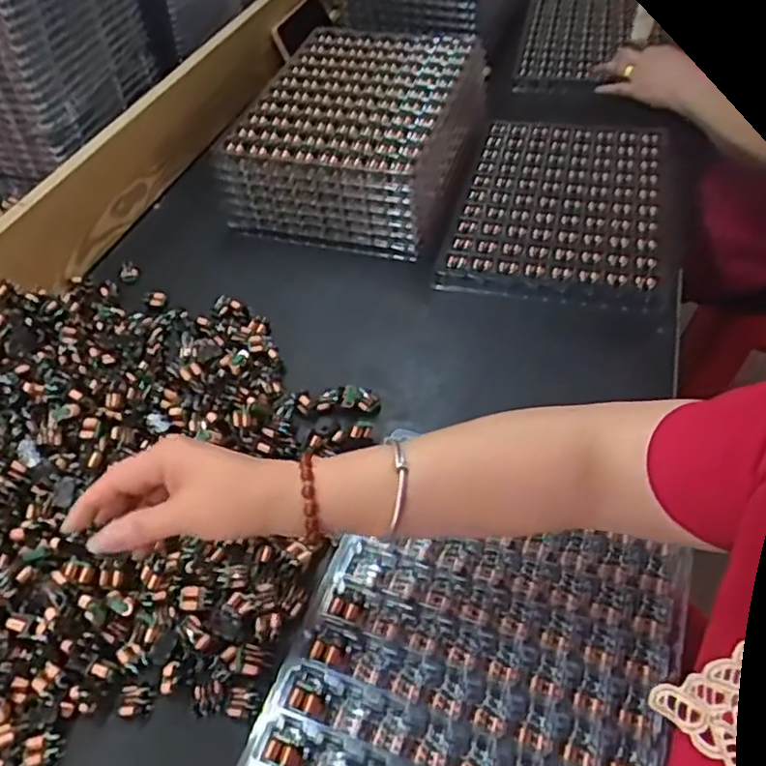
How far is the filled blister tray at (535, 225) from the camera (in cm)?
80.5
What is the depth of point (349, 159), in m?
0.809
